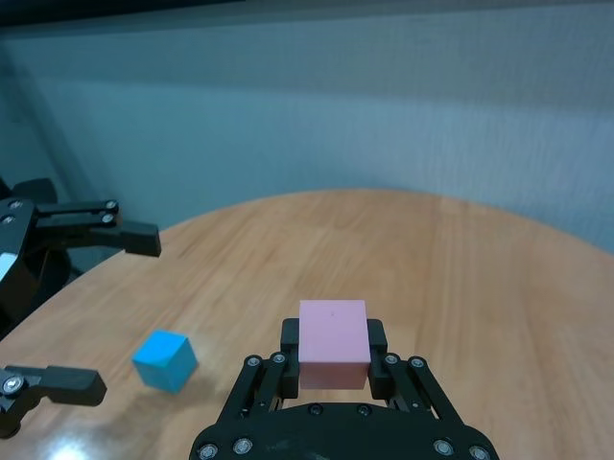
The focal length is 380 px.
Query: What's the range from the camera to the surface at column 608, row 115? [mm]
Result: about 351 mm
Query: Distance of the surface at column 560, row 355 from the lens? [mm]
Result: about 273 mm
Query: What is the depth value of the surface at column 437, row 303? [mm]
Result: about 330 mm
Query: At what distance from the camera does the surface at column 53, row 128 appear? [mm]
Result: about 1084 mm
Query: How far is the surface at column 401, row 435 from where the picture was taken? [mm]
Result: about 103 mm
Query: What's the length of the vector from the surface at column 437, row 303 to the surface at column 560, row 355? [mm]
Result: about 95 mm
